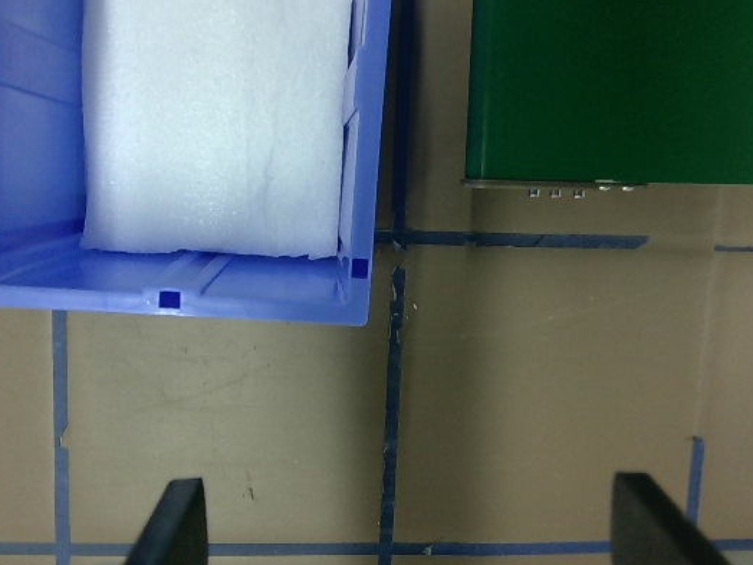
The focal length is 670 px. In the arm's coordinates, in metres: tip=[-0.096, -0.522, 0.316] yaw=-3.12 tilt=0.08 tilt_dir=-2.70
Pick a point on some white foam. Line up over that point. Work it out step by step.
White foam: at (219, 20)
Spot straight below the gripper: (341, 296)
Offset right in the picture ≈ -0.075 m
Offset up in the picture ≈ 0.185 m
Picture right, in the arm's axes = (cos(yaw), sin(yaw)) = (cos(-3.12), sin(-3.12)) = (-1.000, -0.022)
Picture up, in the arm's axes = (-sin(yaw), cos(yaw)) = (0.022, -1.000)
Move = offset right · picture right + offset up · picture up = -0.075 · (-1.000, -0.022) + 0.185 · (0.022, -1.000) = (0.079, -0.183) m
Target = tip + move = (-0.096, -0.522) + (0.079, -0.183) = (-0.017, -0.705) m
Length of the move = √(0.079² + (-0.183)²) = 0.199 m
Lined up before the move (within 0.02 m)? 0.199 ≥ 0.02, so no
